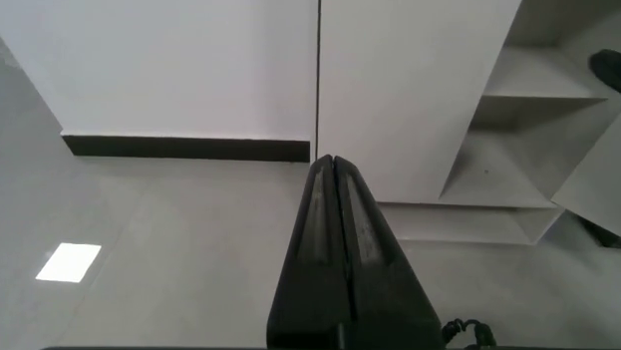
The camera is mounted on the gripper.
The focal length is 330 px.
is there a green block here No
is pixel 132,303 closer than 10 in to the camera No
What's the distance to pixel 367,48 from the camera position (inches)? Approximately 17.2 in
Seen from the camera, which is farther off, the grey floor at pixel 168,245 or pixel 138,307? The grey floor at pixel 168,245
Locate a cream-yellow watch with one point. This image doesn't seem to have a cream-yellow watch in it.
